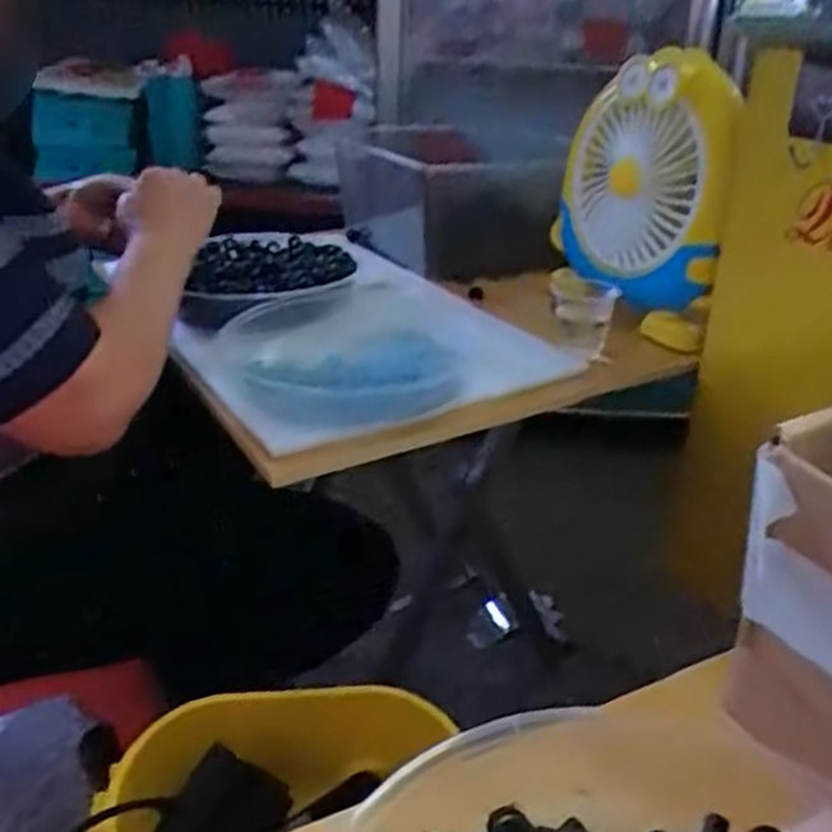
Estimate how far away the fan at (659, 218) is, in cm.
88.7
